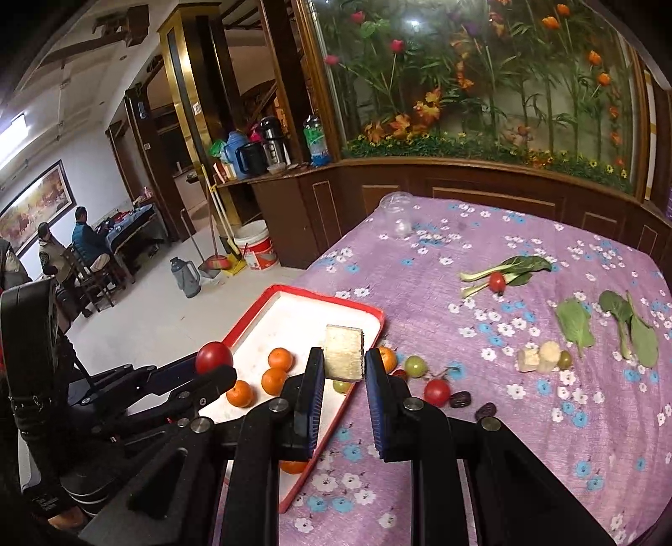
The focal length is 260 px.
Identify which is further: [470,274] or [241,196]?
[241,196]

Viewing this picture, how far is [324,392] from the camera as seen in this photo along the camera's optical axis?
1.008ft

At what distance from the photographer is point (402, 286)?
43.8 cm

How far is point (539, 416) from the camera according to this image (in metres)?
0.211

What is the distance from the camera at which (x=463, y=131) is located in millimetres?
1032

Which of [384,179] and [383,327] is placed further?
[384,179]

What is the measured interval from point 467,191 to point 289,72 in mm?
1279

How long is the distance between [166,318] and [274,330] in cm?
202.2

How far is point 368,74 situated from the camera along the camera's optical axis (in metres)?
1.020

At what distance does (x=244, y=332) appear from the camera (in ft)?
1.274

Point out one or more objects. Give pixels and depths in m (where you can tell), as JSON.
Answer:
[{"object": "small tomato", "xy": [497, 282], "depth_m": 0.366}, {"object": "clear jar", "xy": [398, 214]}, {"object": "pale cut block", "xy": [344, 352], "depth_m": 0.116}, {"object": "purple flowered cloth", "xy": [527, 438]}, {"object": "green fruit", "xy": [415, 366], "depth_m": 0.295}]

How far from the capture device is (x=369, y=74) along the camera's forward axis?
1.021 m

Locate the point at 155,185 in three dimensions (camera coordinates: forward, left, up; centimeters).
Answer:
(263.2, 256.8, 142.0)

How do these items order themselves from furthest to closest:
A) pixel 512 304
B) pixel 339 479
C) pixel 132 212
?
pixel 132 212 > pixel 512 304 > pixel 339 479

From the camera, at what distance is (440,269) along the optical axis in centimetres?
45.3

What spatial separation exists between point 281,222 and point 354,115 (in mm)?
864

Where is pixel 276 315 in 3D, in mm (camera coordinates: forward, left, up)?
(421, 110, -44)

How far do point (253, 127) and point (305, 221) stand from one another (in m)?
0.919
